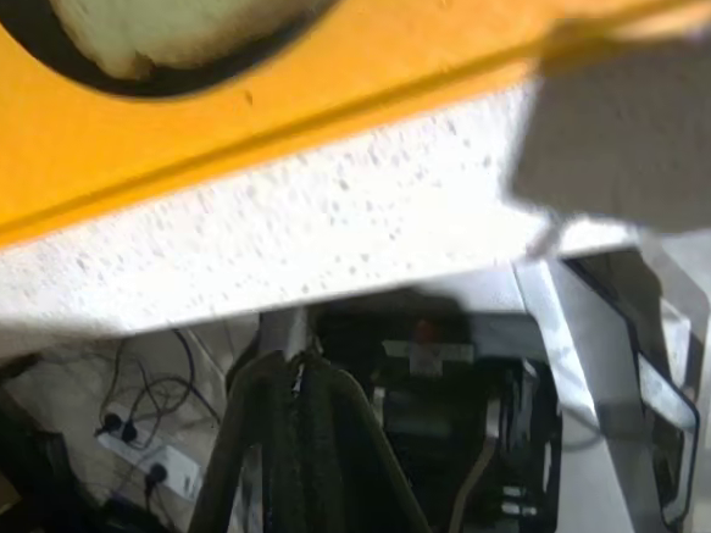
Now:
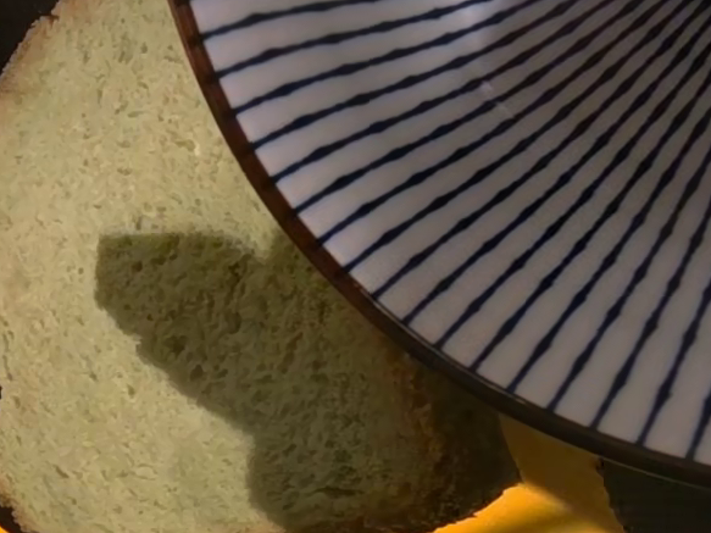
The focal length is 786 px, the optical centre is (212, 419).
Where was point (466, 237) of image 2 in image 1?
out of view
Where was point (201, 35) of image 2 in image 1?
out of view
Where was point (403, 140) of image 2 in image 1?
out of view
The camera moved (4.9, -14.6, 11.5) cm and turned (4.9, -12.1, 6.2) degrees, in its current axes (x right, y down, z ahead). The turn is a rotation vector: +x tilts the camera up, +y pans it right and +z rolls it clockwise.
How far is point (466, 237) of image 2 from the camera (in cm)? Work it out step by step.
Match in image 1: out of view, so can't triangulate
Depth by eye ~ 8.3 cm
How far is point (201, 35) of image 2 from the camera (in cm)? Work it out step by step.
Match in image 1: out of view, so can't triangulate
Depth by eye ~ 8.0 cm
